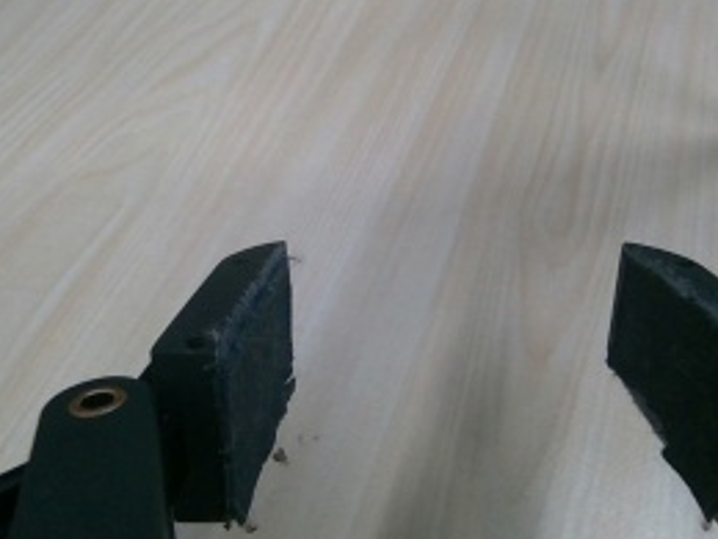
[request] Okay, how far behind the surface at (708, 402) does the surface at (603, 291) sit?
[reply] approximately 12.3 cm
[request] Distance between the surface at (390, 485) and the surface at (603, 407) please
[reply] approximately 6.7 cm
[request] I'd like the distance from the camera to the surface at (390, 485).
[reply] approximately 16.6 cm
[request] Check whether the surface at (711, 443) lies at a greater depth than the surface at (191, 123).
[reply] nope
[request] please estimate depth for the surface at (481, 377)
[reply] approximately 18.3 cm
